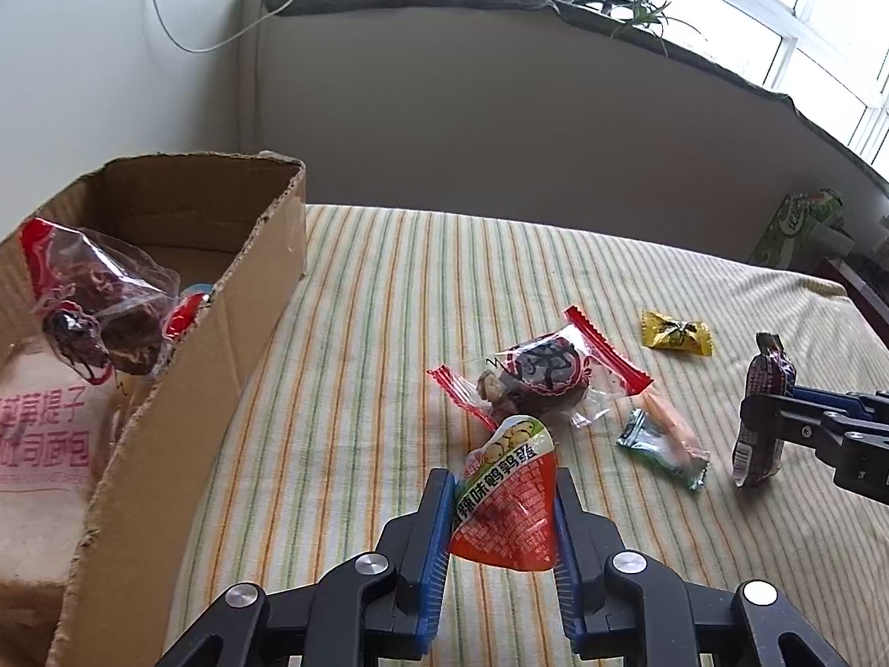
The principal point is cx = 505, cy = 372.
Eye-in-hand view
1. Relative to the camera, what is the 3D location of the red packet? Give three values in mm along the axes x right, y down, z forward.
(1, 31, 101)
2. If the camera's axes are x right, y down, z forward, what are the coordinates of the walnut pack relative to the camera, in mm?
(18, 3, 177)
